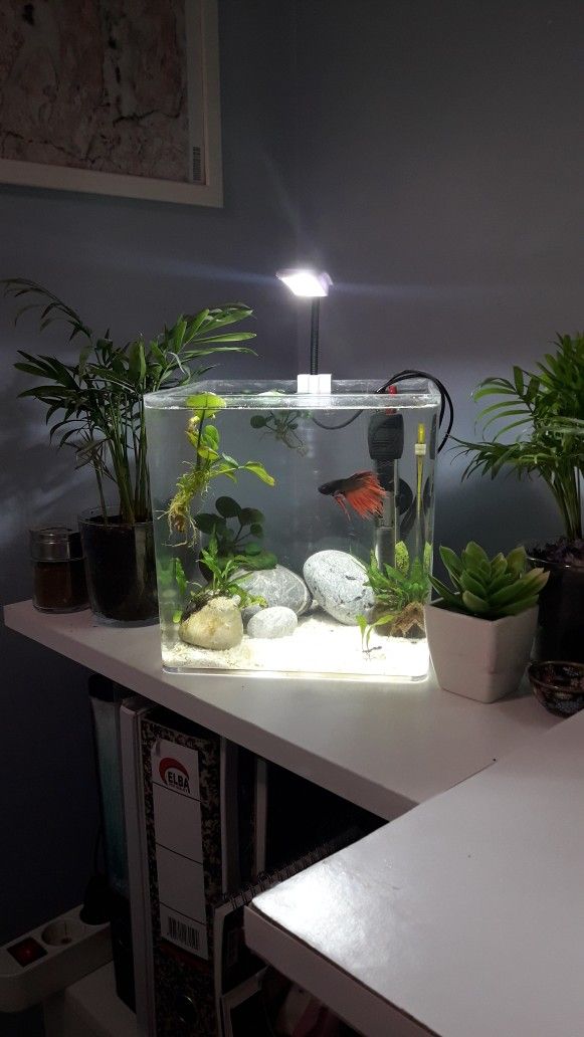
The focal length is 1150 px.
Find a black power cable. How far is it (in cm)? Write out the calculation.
Pixel: (407, 379)
Edge pixels: (313, 418), (450, 396)
Apparent size = √((450 − 313)² + (418 − 396)²) = 139 px
Actual size ≈ 13.2 cm
Depth = focal length × actual size / apparent size = 1150 × 13.2 / 139 = 109.2 cm
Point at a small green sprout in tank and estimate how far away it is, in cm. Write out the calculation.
Pixel: (205, 463)
Edge pixels: (187, 543), (220, 396)
Apparent size = √((220 − 187)² + (543 − 396)²) = 151 px
Actual size ≈ 12.5 cm
Depth = focal length × actual size / apparent size = 1150 × 12.5 / 151 = 95.2 cm
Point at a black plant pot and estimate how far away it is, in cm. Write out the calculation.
Pixel: (120, 570)
Edge pixels: (99, 510), (135, 625)
Apparent size = √((135 − 99)² + (625 − 510)²) = 121 px
Actual size ≈ 11.0 cm
Depth = focal length × actual size / apparent size = 1150 × 11.0 / 121 = 104.5 cm
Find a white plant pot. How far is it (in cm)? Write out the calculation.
Pixel: (479, 651)
Edge pixels: (428, 645), (528, 657)
Apparent size = √((528 − 428)² + (657 − 645)²) = 101 px
Actual size ≈ 7.8 cm
Depth = focal length × actual size / apparent size = 1150 × 7.8 / 101 = 88.8 cm
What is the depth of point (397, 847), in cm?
68.6
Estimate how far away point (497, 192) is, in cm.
108.5
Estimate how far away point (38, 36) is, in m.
1.11
